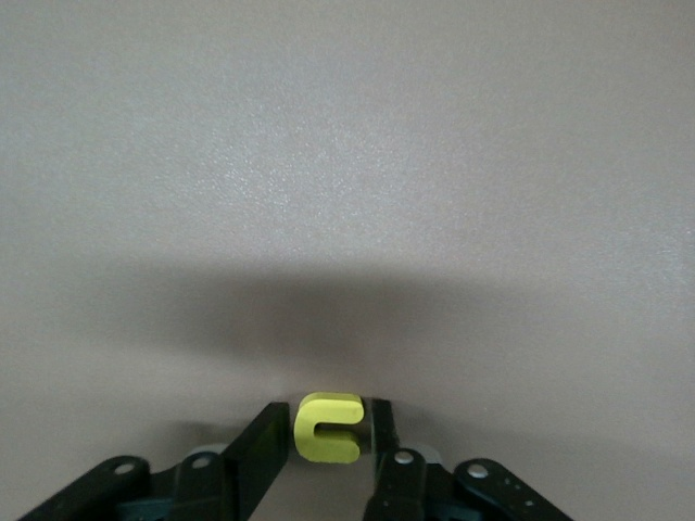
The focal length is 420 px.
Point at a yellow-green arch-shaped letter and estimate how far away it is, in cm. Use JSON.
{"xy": [319, 407], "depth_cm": 14.7}
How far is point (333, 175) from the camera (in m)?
0.15
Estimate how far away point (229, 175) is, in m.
0.15
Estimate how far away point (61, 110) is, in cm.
14.3
